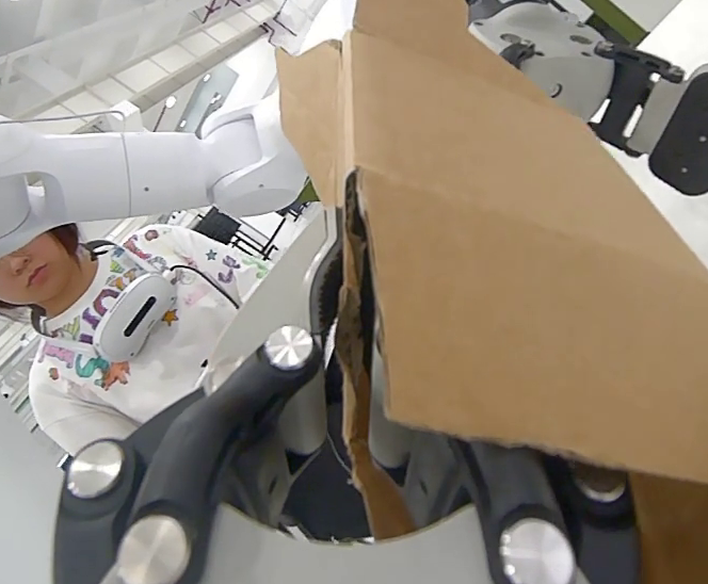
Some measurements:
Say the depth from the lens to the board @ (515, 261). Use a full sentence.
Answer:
As far as I can tell, the board @ (515, 261) is 7.7cm from the camera.
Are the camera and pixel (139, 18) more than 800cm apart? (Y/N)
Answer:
N.
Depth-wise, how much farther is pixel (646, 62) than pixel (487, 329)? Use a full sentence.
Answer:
The difference in camera distance, pixel (646, 62) minus pixel (487, 329), is 14.7cm.
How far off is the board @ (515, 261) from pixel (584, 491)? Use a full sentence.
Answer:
The 3D distance between pixel (584, 491) and the board @ (515, 261) comes to 3.3cm.
